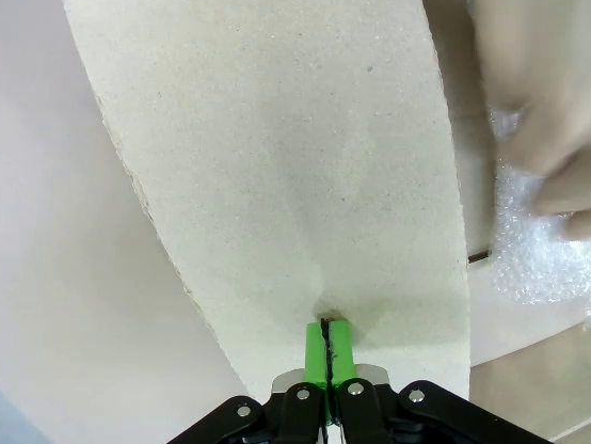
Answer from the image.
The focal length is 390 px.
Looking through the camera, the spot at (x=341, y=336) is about 0.138 metres away.
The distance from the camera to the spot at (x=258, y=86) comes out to 0.116 metres.
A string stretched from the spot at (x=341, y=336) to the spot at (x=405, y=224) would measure 0.047 metres.
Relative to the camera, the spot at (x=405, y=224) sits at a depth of 0.130 metres.
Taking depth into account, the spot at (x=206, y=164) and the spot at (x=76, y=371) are 0.308 metres apart.
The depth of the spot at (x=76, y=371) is 0.314 metres.
